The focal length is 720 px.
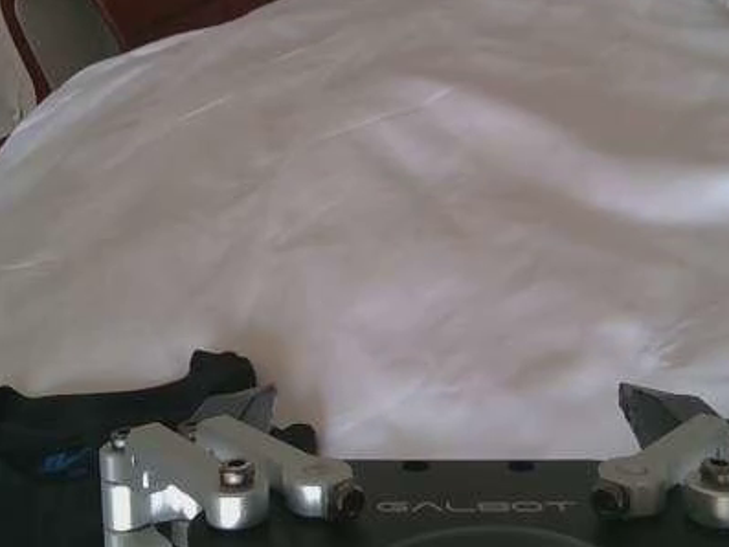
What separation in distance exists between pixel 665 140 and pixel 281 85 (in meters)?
0.534

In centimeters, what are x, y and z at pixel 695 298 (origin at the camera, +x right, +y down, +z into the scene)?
(15.5, 1.2, 32.8)

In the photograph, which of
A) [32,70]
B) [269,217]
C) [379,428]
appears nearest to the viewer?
[379,428]

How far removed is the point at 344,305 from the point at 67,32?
290.4cm

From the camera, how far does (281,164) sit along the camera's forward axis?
654 mm

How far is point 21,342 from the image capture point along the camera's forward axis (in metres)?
0.595

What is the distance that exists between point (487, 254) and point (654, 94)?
0.581ft

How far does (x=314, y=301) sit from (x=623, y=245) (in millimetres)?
193

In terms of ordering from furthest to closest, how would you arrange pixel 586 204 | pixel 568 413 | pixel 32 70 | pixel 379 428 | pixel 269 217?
pixel 32 70 > pixel 269 217 > pixel 586 204 > pixel 379 428 > pixel 568 413

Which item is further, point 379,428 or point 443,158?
point 443,158

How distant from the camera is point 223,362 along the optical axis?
43.5 centimetres

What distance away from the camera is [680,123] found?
0.432 metres

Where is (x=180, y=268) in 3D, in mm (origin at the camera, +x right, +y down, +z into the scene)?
(-143, -4, 576)

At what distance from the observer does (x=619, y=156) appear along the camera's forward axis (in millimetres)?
431

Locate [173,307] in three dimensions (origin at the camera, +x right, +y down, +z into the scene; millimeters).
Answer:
(-137, 24, 533)

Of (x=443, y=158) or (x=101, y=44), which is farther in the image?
(x=101, y=44)

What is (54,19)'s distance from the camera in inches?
111.53

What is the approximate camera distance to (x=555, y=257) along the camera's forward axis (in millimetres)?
394

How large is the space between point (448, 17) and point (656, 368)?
576 millimetres

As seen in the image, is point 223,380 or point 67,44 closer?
point 223,380

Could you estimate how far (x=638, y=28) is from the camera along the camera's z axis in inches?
22.60

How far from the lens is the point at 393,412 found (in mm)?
364

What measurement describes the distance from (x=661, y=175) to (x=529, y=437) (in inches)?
7.12
